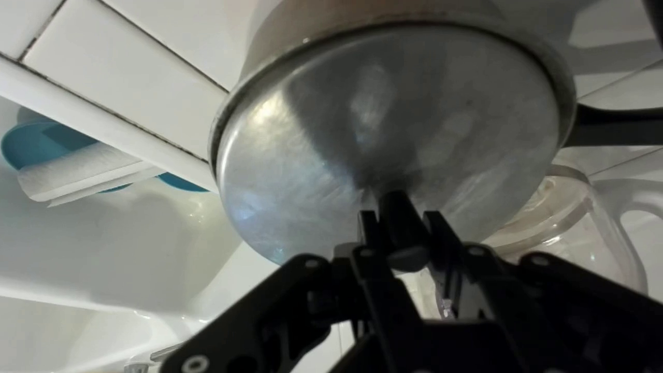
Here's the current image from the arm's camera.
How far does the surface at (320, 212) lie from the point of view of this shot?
About 18.4 cm.
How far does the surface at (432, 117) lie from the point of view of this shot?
About 14.7 cm.
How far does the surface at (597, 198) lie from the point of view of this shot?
About 28.6 cm.
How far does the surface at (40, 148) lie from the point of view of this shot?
About 49.2 cm.
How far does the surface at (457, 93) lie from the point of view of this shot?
About 14.0 cm.
